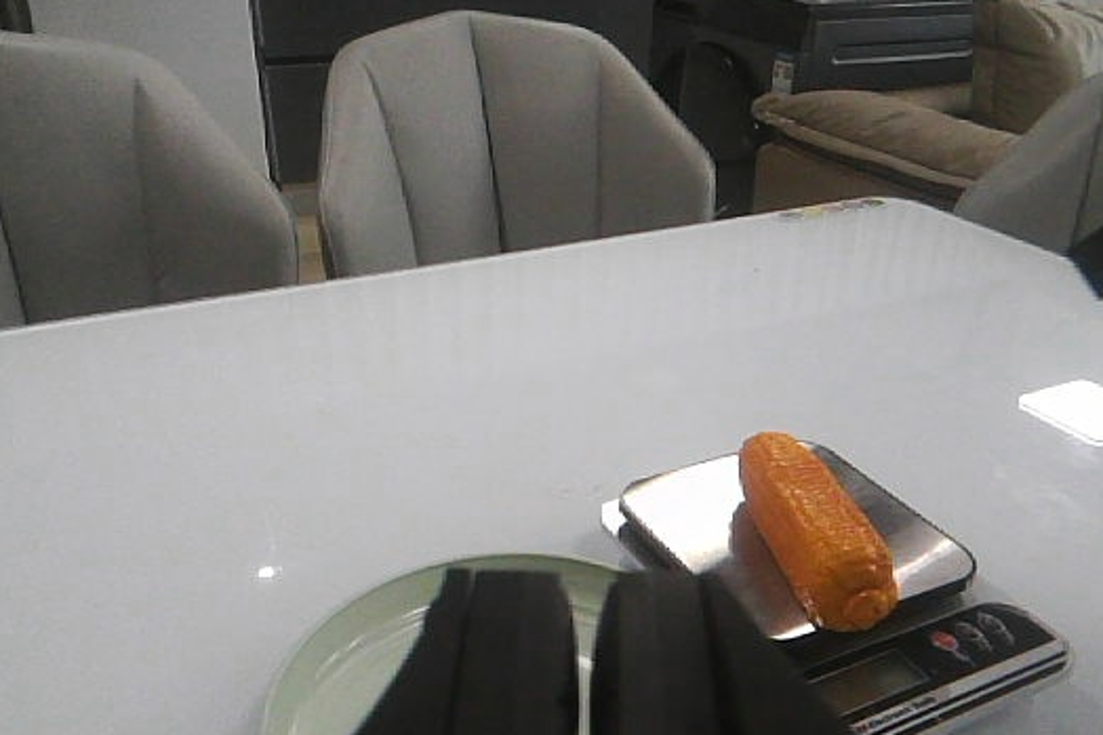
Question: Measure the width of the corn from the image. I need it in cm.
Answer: 4.2 centimeters

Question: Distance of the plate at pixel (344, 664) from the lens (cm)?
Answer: 46.0 centimeters

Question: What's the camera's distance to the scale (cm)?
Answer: 46.3 centimeters

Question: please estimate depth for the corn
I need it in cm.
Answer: 44.0 centimeters

